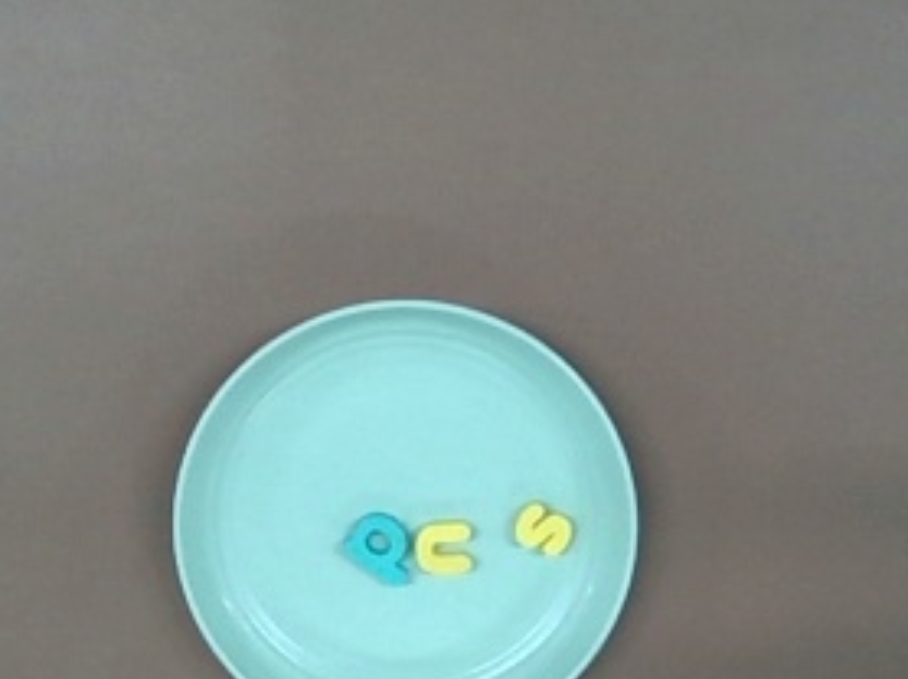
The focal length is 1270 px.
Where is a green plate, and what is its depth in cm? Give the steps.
Pixel: (344, 647)
Endpoints: (174, 525), (638, 525)
Size in the image = 638 - 174 = 464 px
Real size ≈ 19.9 cm
Depth = focal length · real size / size in the image = 1270 · 19.9 / 464 = 54.5 cm
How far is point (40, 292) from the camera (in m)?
0.549
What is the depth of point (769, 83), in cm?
52.2
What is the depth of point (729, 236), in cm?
53.6
